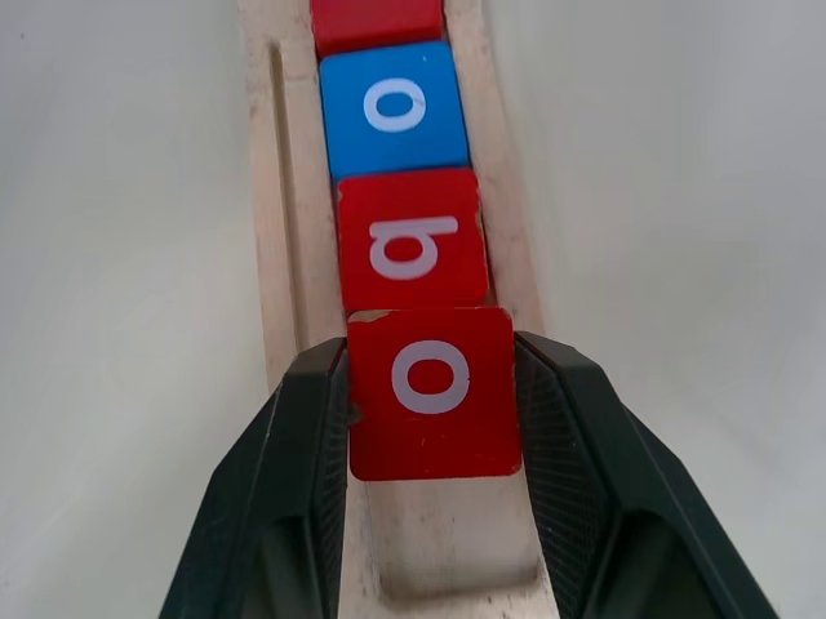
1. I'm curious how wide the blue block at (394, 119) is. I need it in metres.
0.034 metres
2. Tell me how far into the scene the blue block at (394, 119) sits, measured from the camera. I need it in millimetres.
124 millimetres
